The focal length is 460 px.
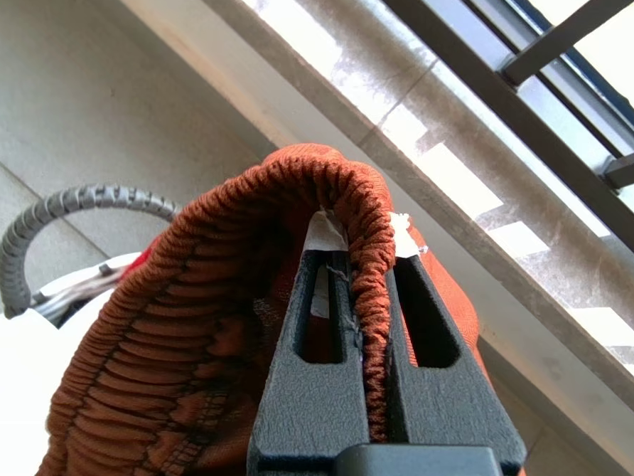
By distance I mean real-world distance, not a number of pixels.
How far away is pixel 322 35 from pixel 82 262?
40.8cm

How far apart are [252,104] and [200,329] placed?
0.50 m

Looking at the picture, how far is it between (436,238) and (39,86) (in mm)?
546

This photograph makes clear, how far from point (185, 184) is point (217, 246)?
1.813 ft

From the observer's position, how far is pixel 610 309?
1.478 feet

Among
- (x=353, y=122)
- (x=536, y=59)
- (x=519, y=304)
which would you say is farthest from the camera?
(x=519, y=304)

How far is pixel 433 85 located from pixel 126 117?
1.373ft

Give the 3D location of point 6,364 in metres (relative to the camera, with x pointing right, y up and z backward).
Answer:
(-0.162, -0.066, -0.239)

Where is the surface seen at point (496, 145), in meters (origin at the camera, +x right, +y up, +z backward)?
(0.175, 0.090, -0.448)

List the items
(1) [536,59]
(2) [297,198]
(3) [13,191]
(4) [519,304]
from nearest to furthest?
1. (2) [297,198]
2. (1) [536,59]
3. (4) [519,304]
4. (3) [13,191]

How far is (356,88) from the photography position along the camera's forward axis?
0.42 metres

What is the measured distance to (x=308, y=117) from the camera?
49.1 centimetres

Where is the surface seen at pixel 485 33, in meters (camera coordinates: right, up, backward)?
(0.144, 0.174, -0.393)

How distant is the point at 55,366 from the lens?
23.4cm

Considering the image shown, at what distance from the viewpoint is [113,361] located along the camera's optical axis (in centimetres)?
12.7

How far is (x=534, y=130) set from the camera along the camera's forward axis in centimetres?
40.4

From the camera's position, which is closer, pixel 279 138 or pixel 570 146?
pixel 570 146

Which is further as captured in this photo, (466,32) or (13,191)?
(13,191)

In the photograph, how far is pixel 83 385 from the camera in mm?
131

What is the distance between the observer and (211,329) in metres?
0.13

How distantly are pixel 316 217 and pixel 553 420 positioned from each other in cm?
73.7

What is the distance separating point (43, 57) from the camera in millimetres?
616

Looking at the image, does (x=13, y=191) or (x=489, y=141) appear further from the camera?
(x=13, y=191)
